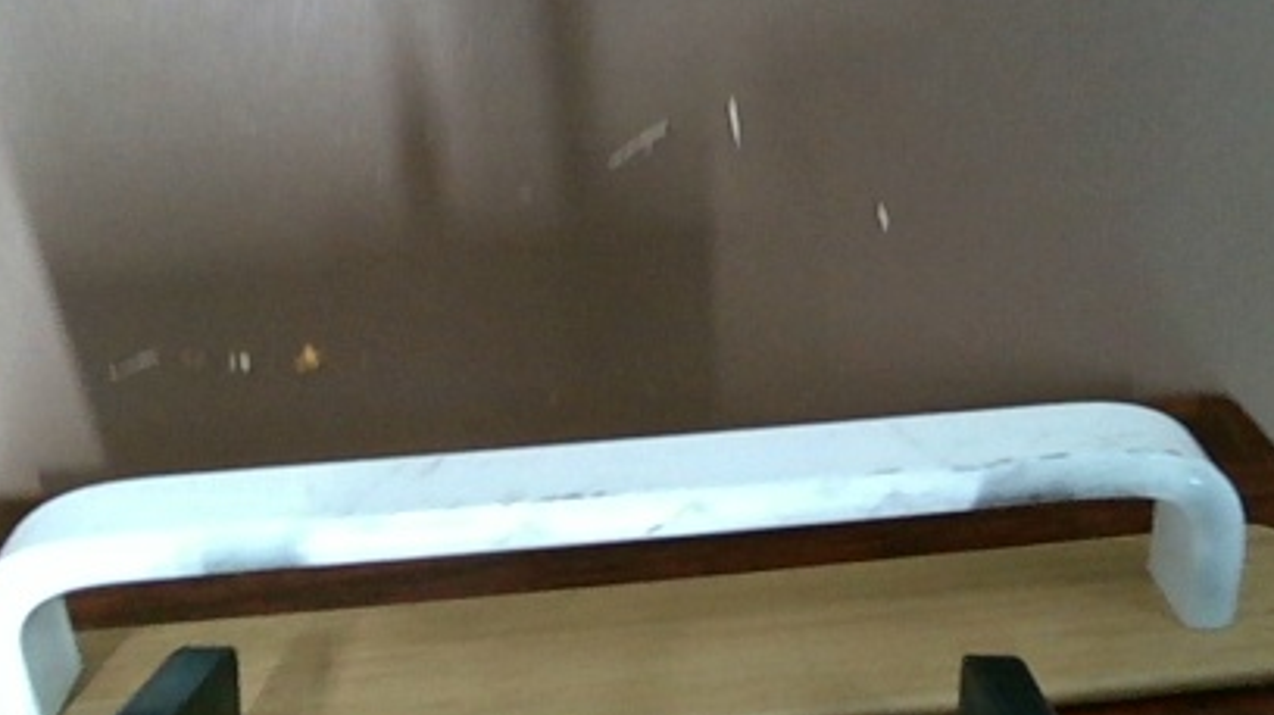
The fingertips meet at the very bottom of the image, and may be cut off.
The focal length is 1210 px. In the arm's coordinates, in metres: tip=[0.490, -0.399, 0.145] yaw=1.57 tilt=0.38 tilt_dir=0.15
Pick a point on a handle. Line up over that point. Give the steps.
Handle: at (607, 488)
Spot straight below the gripper: (598, 683)
Offset right in the picture: about 0.002 m
Offset up in the picture: about 0.021 m
Picture right, in the arm's axes = (cos(yaw), sin(yaw)) = (cos(1.57), sin(1.57)) = (0.001, 1.000)
Picture up, in the arm's axes = (-sin(yaw), cos(yaw)) = (-1.000, 0.001)
Move = offset right * picture right + offset up * picture up = 0.002 * (0.001, 1.000) + 0.021 * (-1.000, 0.001) = (-0.021, 0.002) m
Goal = tip + move = (0.490, -0.399) + (-0.021, 0.002) = (0.469, -0.397) m
Length of the move = sqrt((-0.021)^2 + 0.002^2) = 0.021 m
Lined up already (within 0.02 m)? 0.021 >= 0.02, so no
